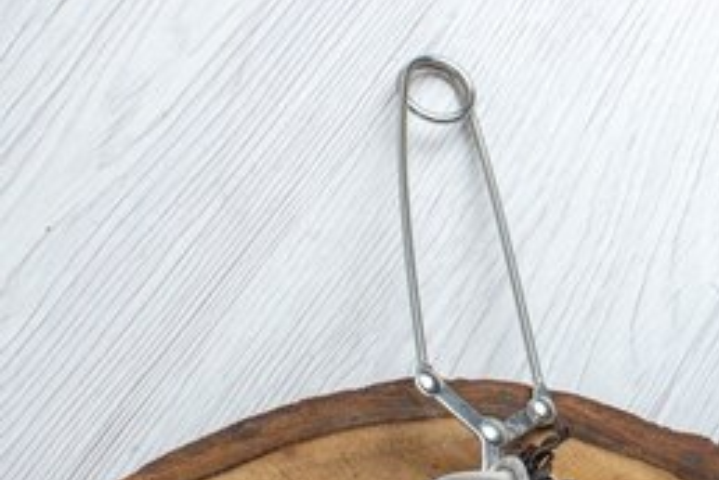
> Can you tell how far the strainer handle seen at (424, 366) is from the camera?
Around 687mm
> From end to end, how long is the strainer handle seen at (424, 366)?
Around 93mm
> The strainer handle seen at (424, 366) less wide than 60mm? Answer yes or no.
Yes
